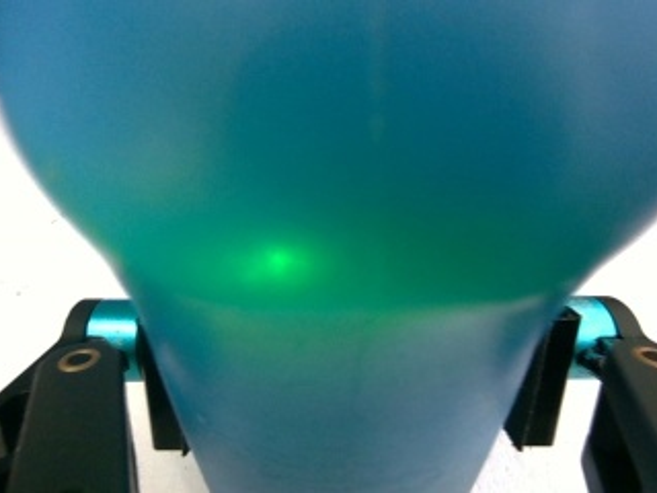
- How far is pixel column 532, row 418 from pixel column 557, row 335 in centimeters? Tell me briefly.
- Straight line: 1.7 centimetres.
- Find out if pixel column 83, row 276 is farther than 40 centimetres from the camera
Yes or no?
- No.
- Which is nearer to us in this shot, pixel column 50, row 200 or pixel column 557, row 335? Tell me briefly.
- It's pixel column 557, row 335.
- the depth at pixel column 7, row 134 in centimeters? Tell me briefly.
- I'd say 31.1 centimetres.
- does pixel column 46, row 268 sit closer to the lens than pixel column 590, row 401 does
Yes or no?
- No.
